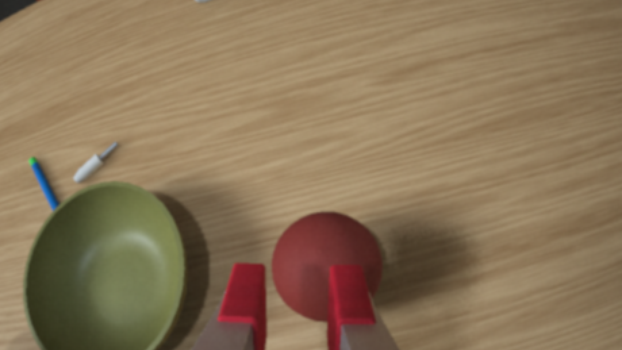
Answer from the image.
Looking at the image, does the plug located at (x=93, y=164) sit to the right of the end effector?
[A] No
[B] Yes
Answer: [A] No
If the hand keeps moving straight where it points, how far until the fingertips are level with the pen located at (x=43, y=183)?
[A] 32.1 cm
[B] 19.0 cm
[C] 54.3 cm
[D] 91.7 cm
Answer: [B] 19.0 cm
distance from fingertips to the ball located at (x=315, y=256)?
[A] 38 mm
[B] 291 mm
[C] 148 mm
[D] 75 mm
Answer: [D] 75 mm
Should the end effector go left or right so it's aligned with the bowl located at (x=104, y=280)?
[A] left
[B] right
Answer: [A] left
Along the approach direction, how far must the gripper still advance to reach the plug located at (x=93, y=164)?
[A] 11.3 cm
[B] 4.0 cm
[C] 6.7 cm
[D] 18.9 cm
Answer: [D] 18.9 cm
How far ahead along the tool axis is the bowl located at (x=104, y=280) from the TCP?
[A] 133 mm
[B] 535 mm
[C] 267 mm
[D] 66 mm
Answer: [A] 133 mm
